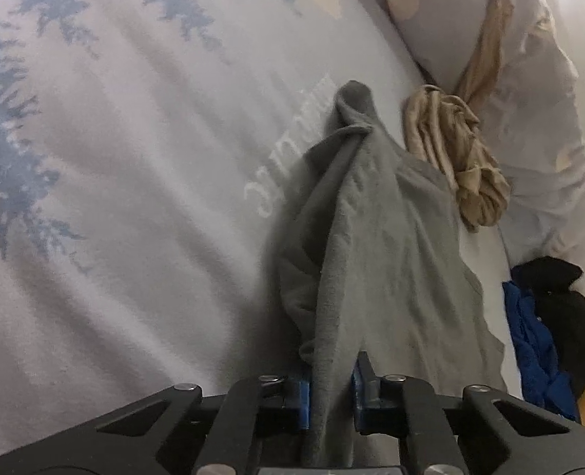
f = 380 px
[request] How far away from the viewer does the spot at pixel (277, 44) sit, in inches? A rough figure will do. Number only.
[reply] 10
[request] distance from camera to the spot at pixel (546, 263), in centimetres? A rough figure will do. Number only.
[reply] 83
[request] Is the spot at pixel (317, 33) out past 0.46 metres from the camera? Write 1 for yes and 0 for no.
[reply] 0
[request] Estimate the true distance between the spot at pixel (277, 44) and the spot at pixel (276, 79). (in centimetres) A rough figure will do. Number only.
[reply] 4
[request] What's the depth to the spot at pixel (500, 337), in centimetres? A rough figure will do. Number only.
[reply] 58
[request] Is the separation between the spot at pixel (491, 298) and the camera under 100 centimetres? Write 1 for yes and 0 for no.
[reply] 1
